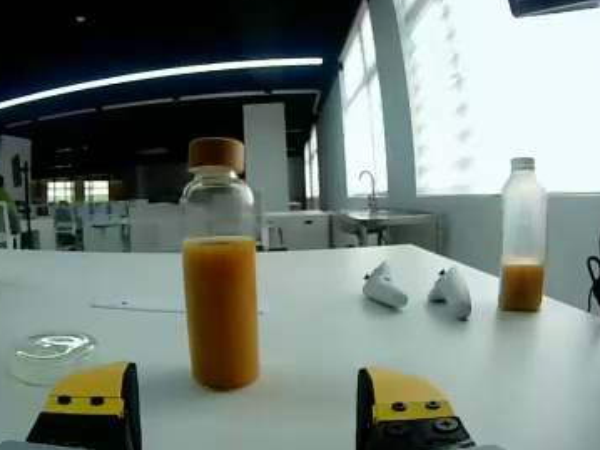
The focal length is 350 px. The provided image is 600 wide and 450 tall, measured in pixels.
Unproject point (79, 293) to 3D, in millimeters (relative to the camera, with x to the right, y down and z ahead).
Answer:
(-423, 142, 585)

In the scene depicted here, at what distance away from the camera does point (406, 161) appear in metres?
2.195

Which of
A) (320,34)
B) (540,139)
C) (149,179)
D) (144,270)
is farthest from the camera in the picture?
(149,179)

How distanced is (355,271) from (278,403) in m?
0.547

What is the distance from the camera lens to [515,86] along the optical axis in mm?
1053

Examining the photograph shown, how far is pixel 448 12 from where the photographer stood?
55.87 inches

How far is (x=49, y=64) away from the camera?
2968 millimetres

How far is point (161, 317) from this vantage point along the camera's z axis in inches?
19.27

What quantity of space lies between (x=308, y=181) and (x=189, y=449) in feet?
17.085

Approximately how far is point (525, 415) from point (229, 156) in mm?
324

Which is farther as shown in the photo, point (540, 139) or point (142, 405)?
point (540, 139)

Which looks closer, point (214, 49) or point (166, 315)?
point (166, 315)

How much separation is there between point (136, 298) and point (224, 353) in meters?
0.366

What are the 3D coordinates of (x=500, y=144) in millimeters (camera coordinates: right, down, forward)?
(797, -295, 1209)

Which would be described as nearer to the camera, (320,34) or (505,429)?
(505,429)

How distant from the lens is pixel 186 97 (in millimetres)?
4924

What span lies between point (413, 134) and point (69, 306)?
201.7 cm

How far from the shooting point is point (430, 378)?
29.5cm

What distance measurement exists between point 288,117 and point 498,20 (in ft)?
14.801

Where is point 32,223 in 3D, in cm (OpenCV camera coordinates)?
(-342.0, 4.0, 362.4)

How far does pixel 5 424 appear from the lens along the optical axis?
172 millimetres

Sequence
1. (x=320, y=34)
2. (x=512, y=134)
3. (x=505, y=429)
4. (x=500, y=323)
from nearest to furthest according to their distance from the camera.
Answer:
(x=505, y=429) → (x=500, y=323) → (x=512, y=134) → (x=320, y=34)

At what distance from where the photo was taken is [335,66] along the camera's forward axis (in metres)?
4.256
